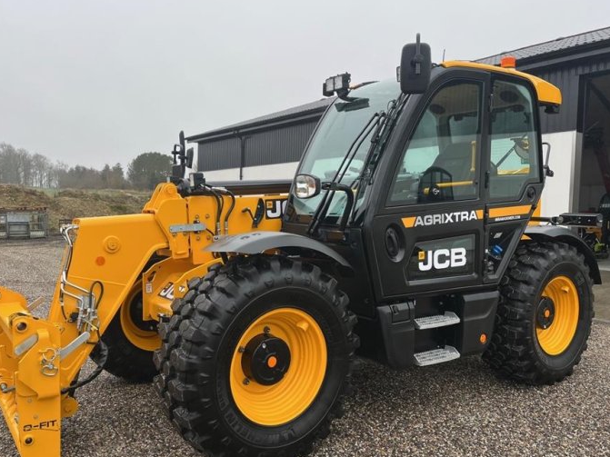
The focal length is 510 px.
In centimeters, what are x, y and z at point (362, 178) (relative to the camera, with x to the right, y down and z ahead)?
(38, -33, 341)

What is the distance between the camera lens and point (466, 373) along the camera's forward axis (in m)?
4.47

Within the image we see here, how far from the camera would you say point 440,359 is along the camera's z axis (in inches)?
136

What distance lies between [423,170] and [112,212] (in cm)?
2776

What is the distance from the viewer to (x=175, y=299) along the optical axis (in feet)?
11.5

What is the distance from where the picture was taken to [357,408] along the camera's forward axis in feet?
12.1

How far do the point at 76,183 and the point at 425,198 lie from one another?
40.5 m

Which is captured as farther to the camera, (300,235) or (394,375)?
(394,375)

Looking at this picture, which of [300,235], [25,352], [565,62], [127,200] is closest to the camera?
[25,352]

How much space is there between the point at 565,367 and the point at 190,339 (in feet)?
10.8

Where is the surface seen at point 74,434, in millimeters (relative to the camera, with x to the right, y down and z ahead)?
(-1482, 1324, 3168)

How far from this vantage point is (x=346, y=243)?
3.36m

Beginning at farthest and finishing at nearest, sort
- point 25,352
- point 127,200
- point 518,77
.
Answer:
point 127,200
point 518,77
point 25,352

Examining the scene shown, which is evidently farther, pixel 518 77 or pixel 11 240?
pixel 11 240

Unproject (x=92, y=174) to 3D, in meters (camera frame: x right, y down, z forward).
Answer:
(-17.50, -4.41, 41.10)

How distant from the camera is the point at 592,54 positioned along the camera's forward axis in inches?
419

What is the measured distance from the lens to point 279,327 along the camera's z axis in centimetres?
305

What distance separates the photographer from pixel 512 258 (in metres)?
4.18

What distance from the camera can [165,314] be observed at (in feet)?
11.5

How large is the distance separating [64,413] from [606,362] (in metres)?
4.85

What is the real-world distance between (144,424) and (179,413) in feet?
3.07

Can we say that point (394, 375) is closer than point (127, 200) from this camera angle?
Yes

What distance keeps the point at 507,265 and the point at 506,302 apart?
289 millimetres
